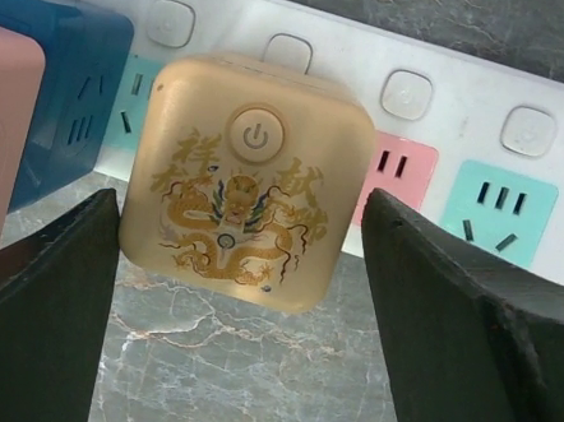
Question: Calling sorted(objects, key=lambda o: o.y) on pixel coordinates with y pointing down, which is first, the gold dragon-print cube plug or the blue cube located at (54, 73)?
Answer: the blue cube

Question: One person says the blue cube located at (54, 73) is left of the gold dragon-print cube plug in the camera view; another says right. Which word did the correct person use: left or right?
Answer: left

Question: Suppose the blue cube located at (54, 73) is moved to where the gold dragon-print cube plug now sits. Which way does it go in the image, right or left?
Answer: right

